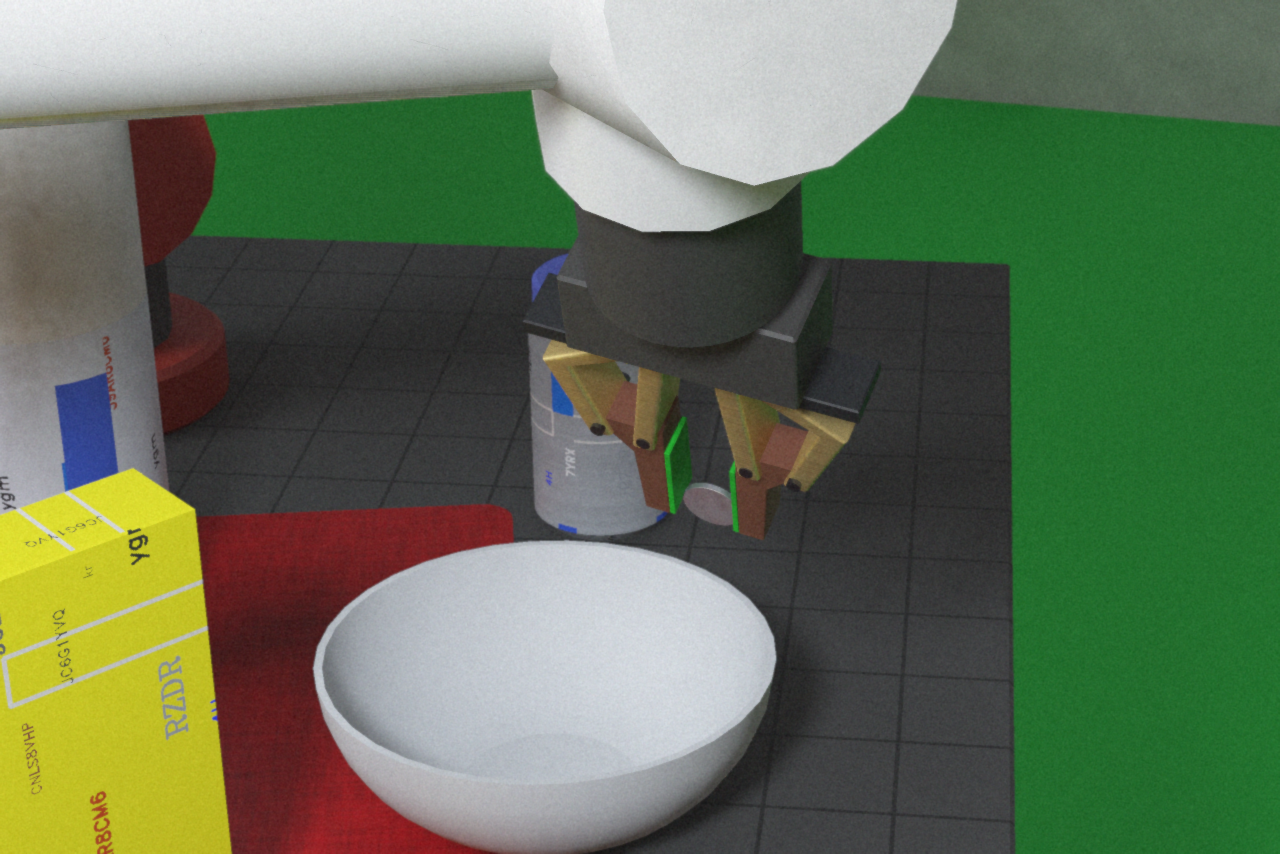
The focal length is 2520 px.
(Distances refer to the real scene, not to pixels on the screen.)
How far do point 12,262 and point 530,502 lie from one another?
305 millimetres

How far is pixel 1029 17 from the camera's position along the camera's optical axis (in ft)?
14.199

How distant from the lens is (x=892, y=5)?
1.875ft

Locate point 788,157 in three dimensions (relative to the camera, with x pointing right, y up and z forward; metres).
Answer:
(0.034, 0.061, 0.572)

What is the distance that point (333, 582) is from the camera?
1.093 meters

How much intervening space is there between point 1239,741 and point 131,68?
224.9 cm

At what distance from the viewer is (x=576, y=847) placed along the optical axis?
0.877 meters

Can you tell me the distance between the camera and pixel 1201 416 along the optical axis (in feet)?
10.811

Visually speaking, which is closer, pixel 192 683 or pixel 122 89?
pixel 122 89

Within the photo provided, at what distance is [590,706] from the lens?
3.237 feet

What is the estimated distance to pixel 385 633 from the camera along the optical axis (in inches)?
38.17

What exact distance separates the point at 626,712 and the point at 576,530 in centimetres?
15.2

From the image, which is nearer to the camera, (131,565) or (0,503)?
(131,565)

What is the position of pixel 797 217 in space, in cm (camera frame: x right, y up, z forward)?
(4.2, 5.5, 66.7)

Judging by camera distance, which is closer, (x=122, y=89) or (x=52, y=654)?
(x=122, y=89)

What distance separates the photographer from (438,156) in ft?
13.811

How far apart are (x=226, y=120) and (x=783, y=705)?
3.532 m
